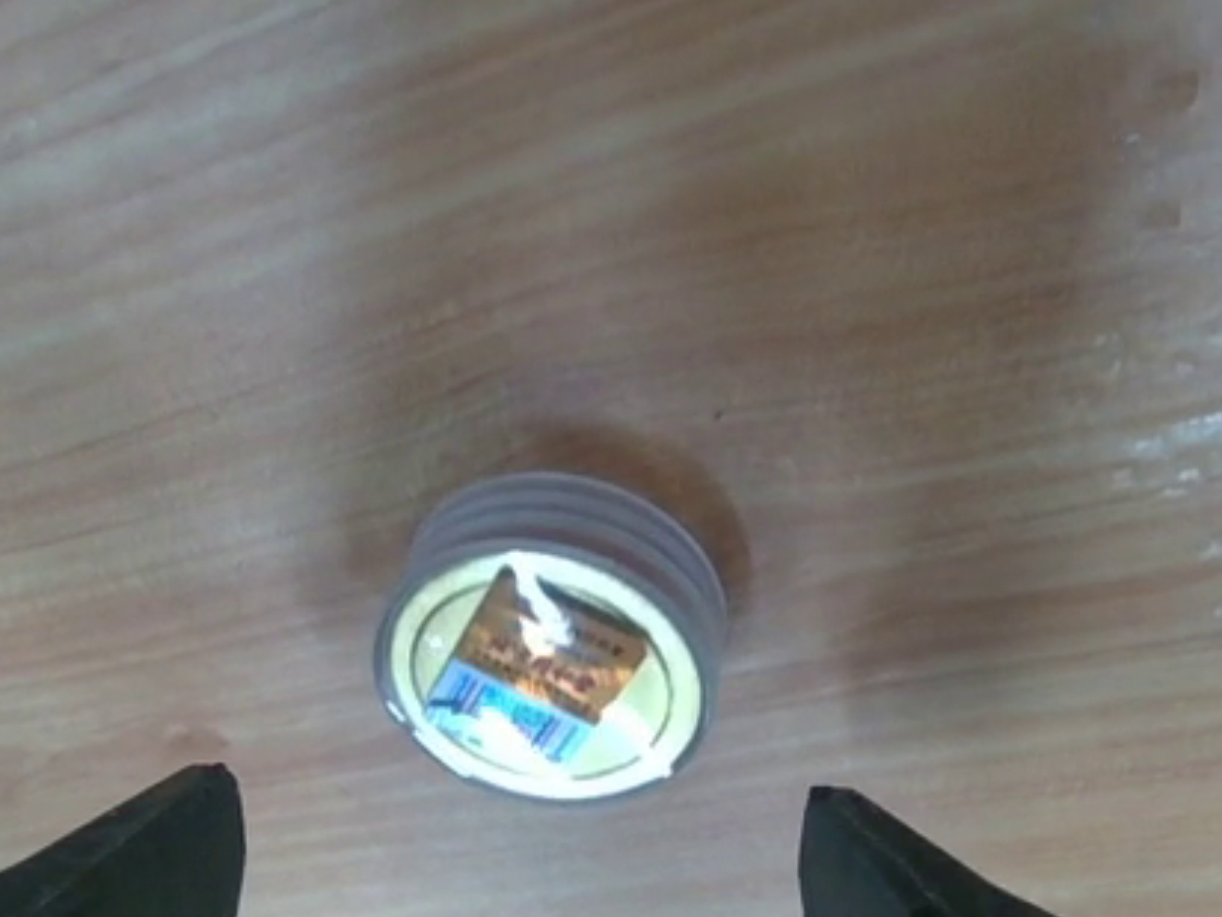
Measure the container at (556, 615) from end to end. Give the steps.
Actual size ≈ 3.7 cm
Endpoints: (401, 585), (716, 691)
Size in the image = √((716 − 401)² + (691 − 585)²) = 332 px
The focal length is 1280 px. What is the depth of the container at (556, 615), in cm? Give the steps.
Distance = focal length × actual size / size in the image = 1280 × 3.7 / 332 = 14.3 cm
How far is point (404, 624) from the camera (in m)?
0.143
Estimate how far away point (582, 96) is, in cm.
11.6
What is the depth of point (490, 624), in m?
0.139
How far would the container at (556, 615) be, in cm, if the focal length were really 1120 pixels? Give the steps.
Distance = focal length × actual size / size in the image = 1120 × 3.7 / 332 = 12.5 cm
